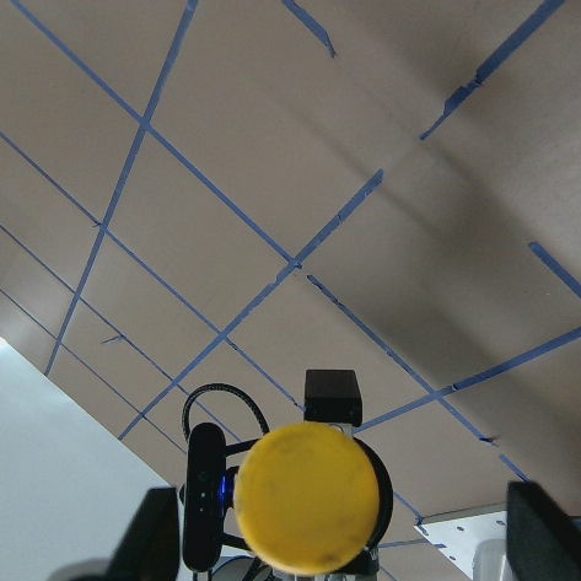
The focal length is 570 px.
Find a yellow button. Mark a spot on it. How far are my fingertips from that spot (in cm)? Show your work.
Where the fingertips would meet: at (339, 502), depth ≈ 16.0 cm
Yellow button: at (307, 491), depth ≈ 17.3 cm
Forward = object depth - fingertip depth = 17.3 - 16.0 = 1.3 cm
Right of the fingertips ≈ -0.9 cm
Down from the fingertips ≈ 0.1 cm
Distance = sqrt(forward^2 + right^2 + down^2) = sqrt(1.3^2 + (-0.9)^2 + 0.1^2) = 1.6 cm
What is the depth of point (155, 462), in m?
1.364
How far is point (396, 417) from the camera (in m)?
0.765
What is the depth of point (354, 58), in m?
0.481
